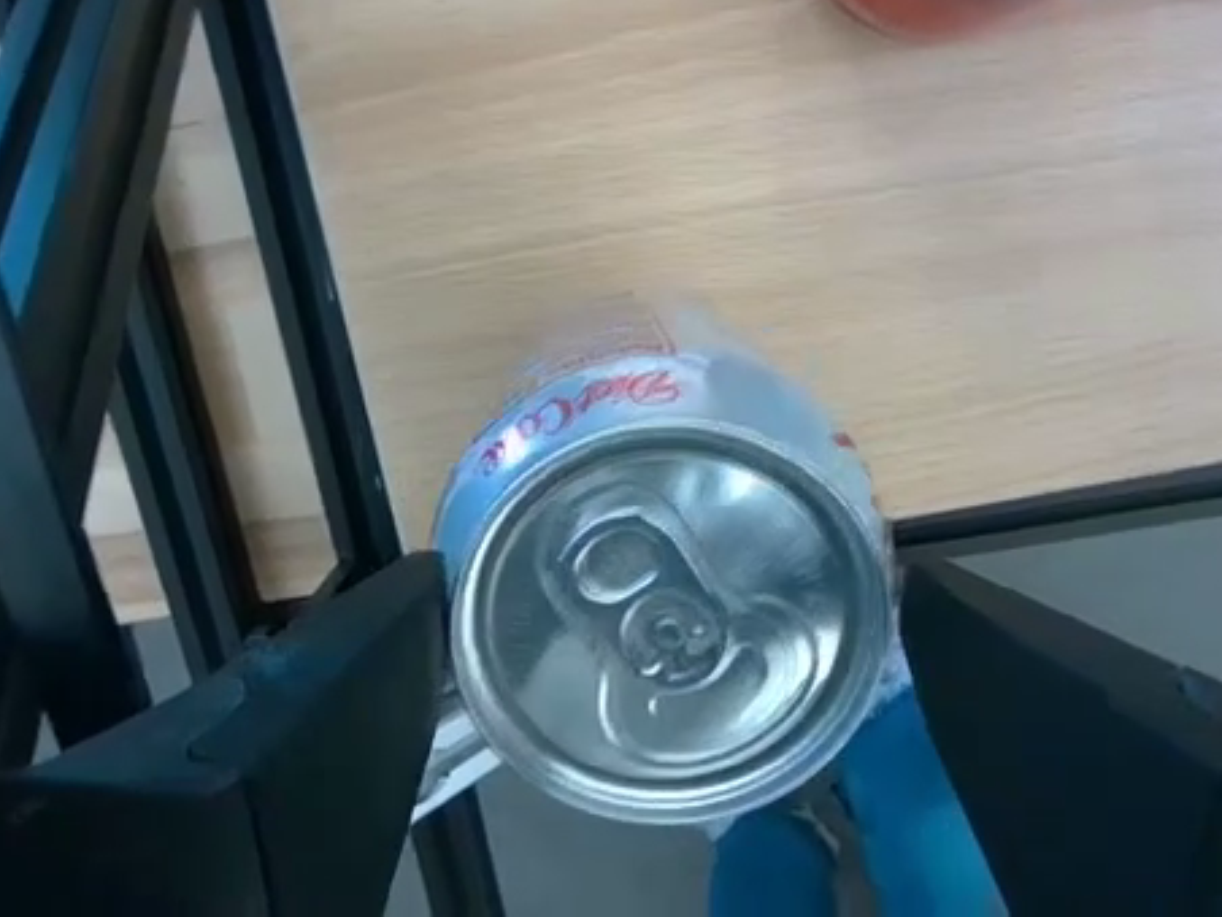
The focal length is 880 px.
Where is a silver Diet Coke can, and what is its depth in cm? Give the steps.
Pixel: (658, 528)
Endpoints: (490, 423), (840, 746)
Apparent size = sqrt((840 - 490)**2 + (746 - 423)**2) = 476 px
Physical size ~ 5.7 cm
Depth = focal length * physical size / apparent size = 880 * 5.7 / 476 = 10.5 cm
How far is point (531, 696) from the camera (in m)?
0.11
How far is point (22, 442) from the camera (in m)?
0.09
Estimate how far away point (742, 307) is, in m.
0.22
